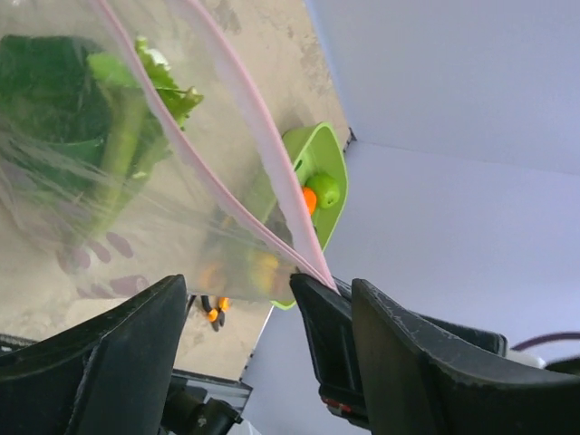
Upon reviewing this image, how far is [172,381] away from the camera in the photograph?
0.676 meters

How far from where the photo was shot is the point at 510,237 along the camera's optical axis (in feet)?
2.935

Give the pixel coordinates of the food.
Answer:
[70, 100]

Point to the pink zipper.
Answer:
[196,155]

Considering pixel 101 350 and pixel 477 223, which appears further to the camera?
pixel 477 223

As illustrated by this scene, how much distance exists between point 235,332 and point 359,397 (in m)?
0.629

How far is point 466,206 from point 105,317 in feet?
3.245

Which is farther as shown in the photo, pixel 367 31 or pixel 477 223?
pixel 477 223

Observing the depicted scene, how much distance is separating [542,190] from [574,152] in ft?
0.345

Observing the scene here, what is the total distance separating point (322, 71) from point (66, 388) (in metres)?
0.885

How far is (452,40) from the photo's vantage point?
72.3cm

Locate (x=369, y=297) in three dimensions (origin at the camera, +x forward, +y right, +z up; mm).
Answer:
(119, 24, -24)

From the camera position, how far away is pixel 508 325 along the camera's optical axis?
2.683ft

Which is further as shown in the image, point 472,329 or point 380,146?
point 380,146

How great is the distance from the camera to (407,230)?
0.984m

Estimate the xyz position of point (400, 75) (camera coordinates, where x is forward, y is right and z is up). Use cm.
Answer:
(85.3, 24.0, 30.9)

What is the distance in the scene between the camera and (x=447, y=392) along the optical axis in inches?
2.45

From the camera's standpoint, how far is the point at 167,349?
0.408 ft

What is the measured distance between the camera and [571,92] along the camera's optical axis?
2.382 ft
